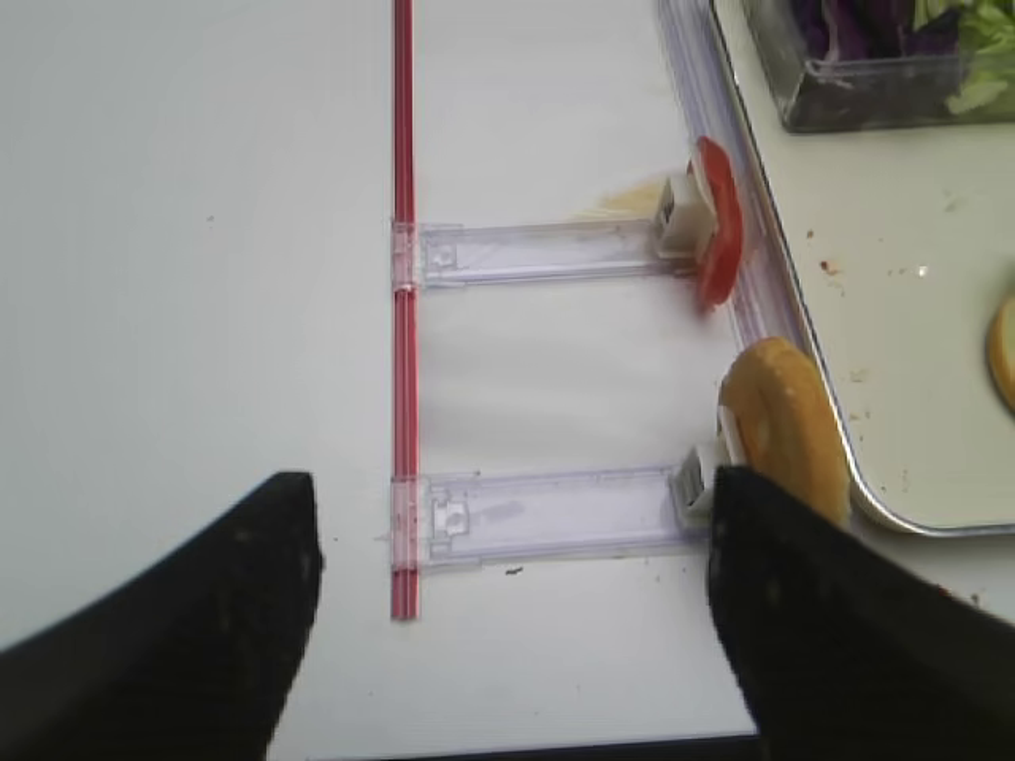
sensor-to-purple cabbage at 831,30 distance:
17.0 inches
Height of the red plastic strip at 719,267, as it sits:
2.0 inches
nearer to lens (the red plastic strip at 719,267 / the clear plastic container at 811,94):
The red plastic strip
